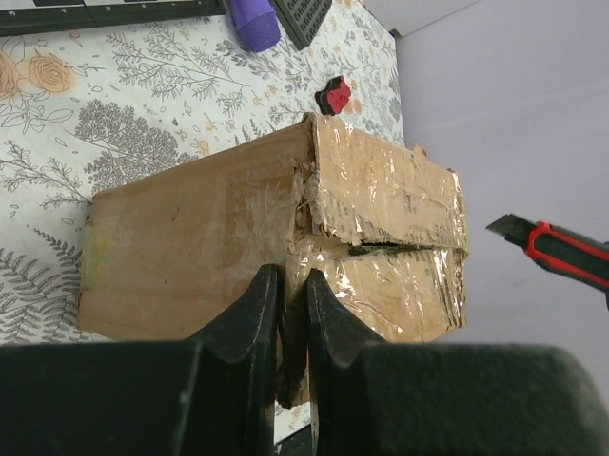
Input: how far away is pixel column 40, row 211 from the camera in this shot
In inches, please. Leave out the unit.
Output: 10.2
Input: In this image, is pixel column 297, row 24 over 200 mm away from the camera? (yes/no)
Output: yes
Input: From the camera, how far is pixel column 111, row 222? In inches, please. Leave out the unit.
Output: 9.7
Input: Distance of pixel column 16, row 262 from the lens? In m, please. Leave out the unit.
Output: 0.245
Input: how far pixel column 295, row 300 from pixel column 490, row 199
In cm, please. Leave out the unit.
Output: 74.1
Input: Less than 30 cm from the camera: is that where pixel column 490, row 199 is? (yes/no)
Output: no
